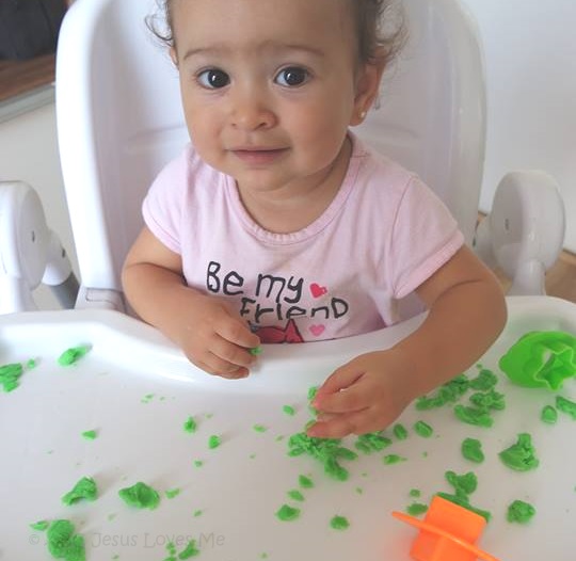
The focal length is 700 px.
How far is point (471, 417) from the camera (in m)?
0.52
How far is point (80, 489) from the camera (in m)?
0.47
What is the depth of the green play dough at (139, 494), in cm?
47.2
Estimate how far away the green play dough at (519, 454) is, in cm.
49.1
